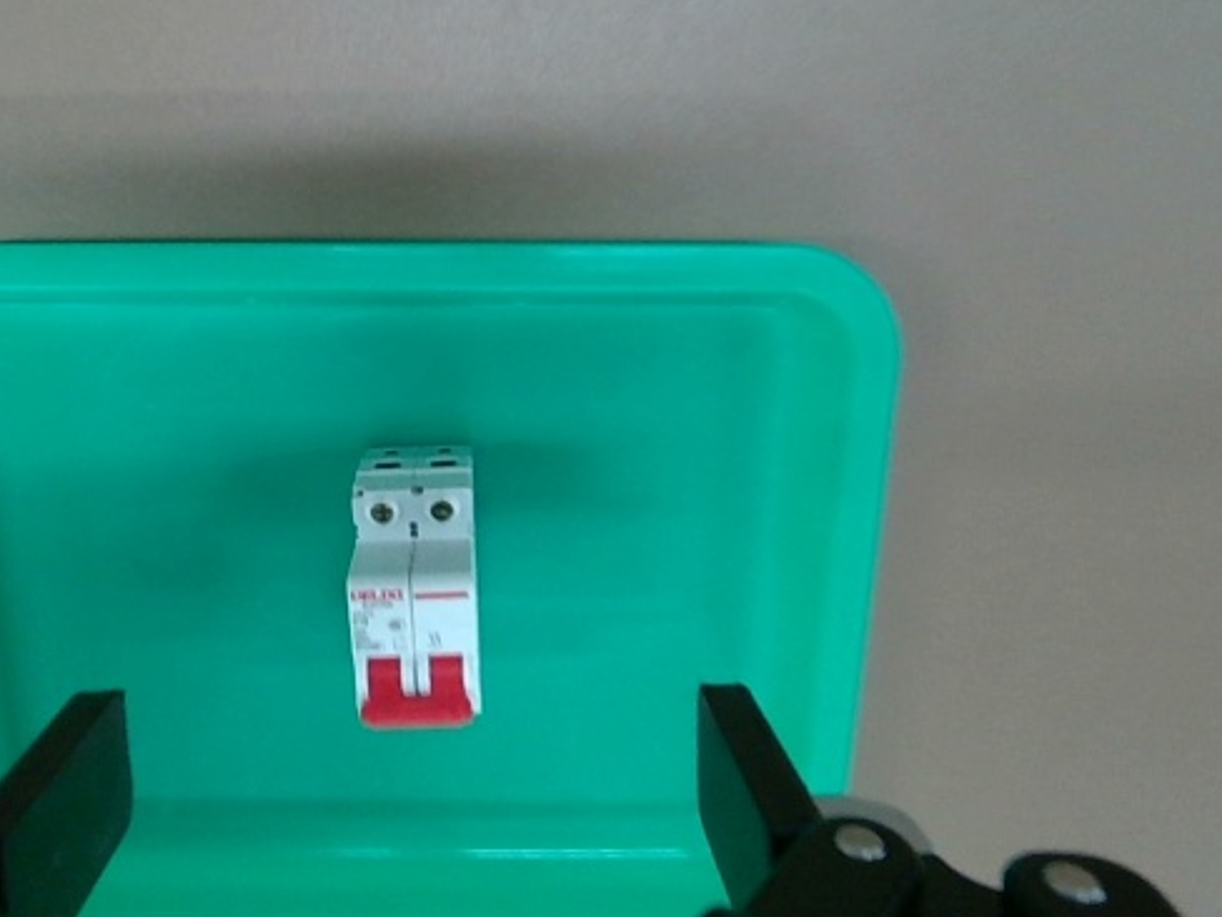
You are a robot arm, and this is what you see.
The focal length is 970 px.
Prompt: The breaker at (411,572) — depth? Round it.
Response: 27 cm

Prompt: Measure the width of the breaker at (411,572) from the image. Round it.
Response: 3 cm

Prompt: Checking: how far is the green tray at (88,447) from my camera right now? Round it.
Response: 33 cm

